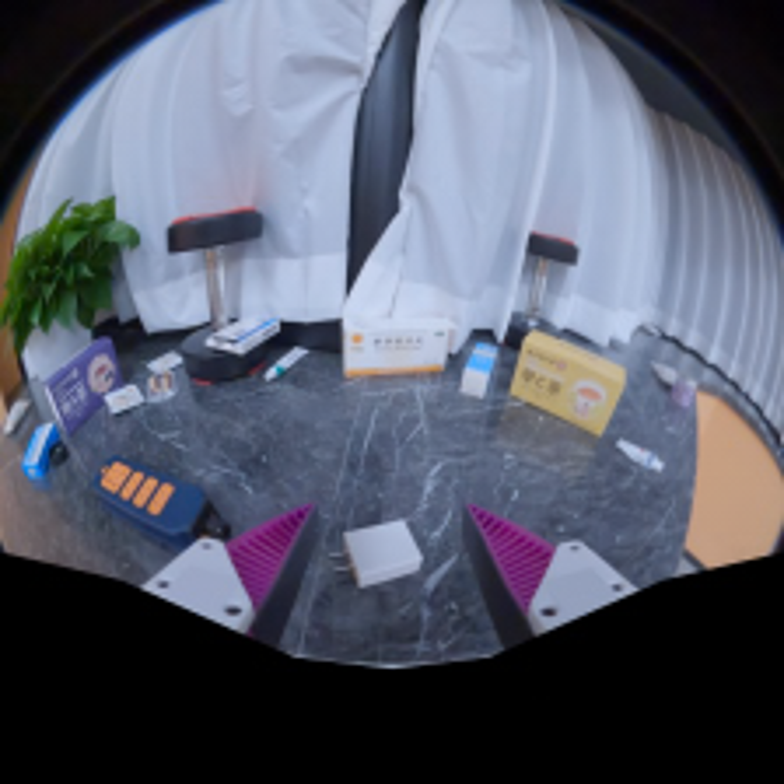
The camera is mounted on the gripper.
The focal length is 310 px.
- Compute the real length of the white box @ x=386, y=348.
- ~0.168 m
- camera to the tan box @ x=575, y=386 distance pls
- ~0.397 m
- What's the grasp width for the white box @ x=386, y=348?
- ~0.085 m
